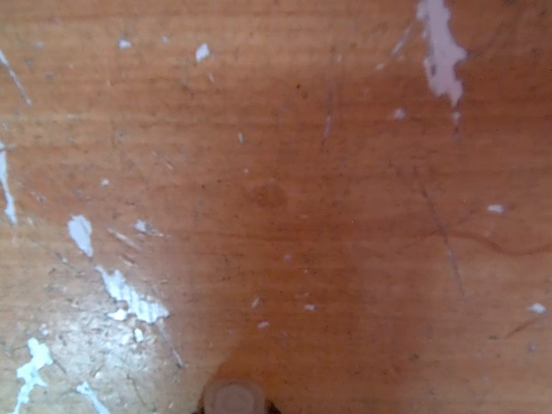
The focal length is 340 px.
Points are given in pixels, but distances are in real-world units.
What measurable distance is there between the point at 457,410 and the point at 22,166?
0.413 ft

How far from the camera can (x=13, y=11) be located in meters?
0.071

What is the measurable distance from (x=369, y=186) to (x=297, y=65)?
0.098ft

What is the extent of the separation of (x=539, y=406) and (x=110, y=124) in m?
0.128

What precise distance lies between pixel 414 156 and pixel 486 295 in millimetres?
38

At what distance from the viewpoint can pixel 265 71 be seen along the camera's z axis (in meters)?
0.077

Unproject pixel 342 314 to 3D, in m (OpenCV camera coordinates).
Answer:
(0.016, 0.026, 0.088)

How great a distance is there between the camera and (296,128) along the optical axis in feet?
0.261

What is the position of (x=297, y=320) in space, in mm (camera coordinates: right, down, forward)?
(5, 27, 88)

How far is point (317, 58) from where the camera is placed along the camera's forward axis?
7.7cm

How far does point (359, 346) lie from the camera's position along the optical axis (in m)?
0.090

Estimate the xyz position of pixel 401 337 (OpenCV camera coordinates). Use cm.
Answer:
(3.1, 3.1, 9.0)

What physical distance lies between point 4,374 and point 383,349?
4.08 inches

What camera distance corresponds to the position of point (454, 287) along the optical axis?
3.50 inches

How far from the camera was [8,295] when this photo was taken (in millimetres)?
81

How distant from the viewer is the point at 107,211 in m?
0.079

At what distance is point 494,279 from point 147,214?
0.085m

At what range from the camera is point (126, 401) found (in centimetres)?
8.9
